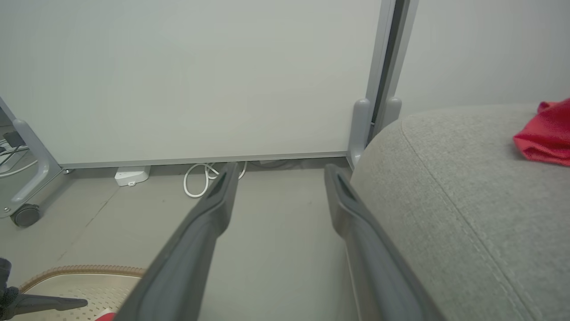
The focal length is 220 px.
what is distance of the white adapter to the camera
(in cm) Answer in a sentence. If it isn't there, say unknown.
The white adapter lies at roughly 69.4 cm from the camera.
What's the camera depth reading for the spot at [277, 224] (cm)? Answer in a sentence.
Measured from the camera, the spot at [277, 224] is 55.6 cm away.
Give the depth of the seat near [445, 178] relative to the camera. (in cm) Answer in a sentence. If it isn't there, say unknown.
From the lens, the seat near [445, 178] is about 18.2 cm away.
Tell me the distance from the camera to the spot at [99, 39]. (in cm) Answer in a sentence.
The spot at [99, 39] appears at a camera distance of 46.1 cm.
